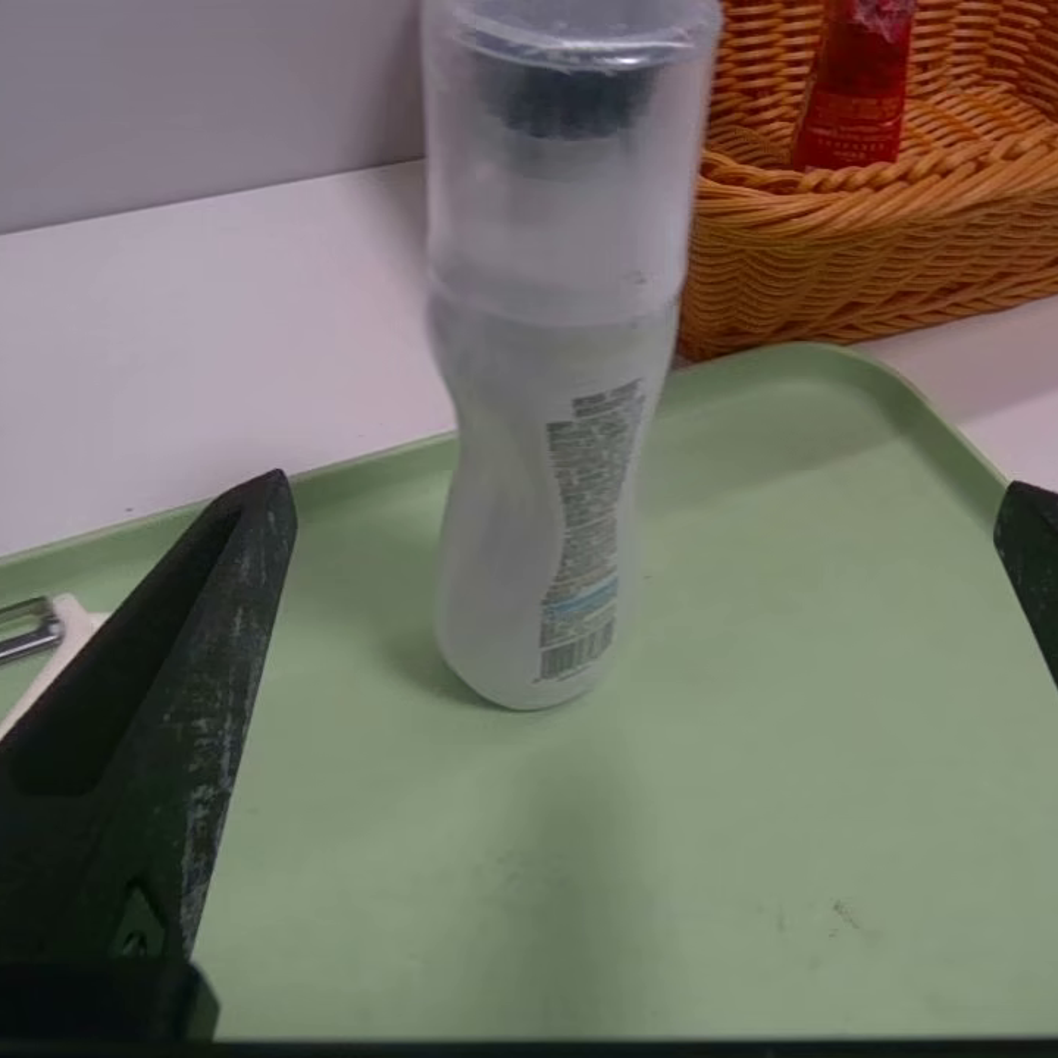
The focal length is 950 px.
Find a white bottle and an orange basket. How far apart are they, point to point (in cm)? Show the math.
White bottle: at (547, 484), depth ≈ 16.5 cm
Orange basket: at (1041, 177), depth ≈ 24.0 cm
Difference across the image ≈ 14.9 cm
Depth difference = 24.0 - 16.5 = 7.5 cm
Total distance = √(difference across the image² + depth difference²) = √(14.9² + 7.5²) = 16.7 cm
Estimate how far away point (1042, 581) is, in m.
0.111
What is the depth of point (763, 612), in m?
0.247
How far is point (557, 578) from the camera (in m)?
0.185
